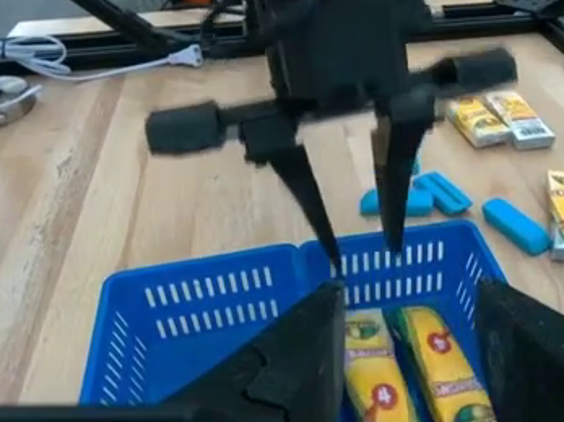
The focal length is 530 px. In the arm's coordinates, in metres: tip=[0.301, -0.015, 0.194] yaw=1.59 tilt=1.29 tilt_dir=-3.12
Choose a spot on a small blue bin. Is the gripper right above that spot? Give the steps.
Small blue bin: pixel (187, 309)
Spot straight below the gripper: below the image
Offset right in the image ≈ -0.121 m
Offset up in the image ≈ 0.148 m
Image right, in the arm's axes = (cos(yaw), sin(yaw)) = (cos(1.59), sin(1.59)) = (-0.019, 1.000)
Image up, in the arm's axes = (-sin(yaw), cos(yaw)) = (-1.000, -0.019)
Move = offset right × image right + offset up × image up = -0.121 × (-0.019, 1.000) + 0.148 × (-1.000, -0.019) = (-0.146, -0.124) m
New position = tip + move = (0.301, -0.015) + (-0.146, -0.124) = (0.155, -0.139) m
Length of the move = √((-0.146)² + (-0.124)²) = 0.192 m
Lined up (within 0.02 m)? 0.192 ≥ 0.02, so no
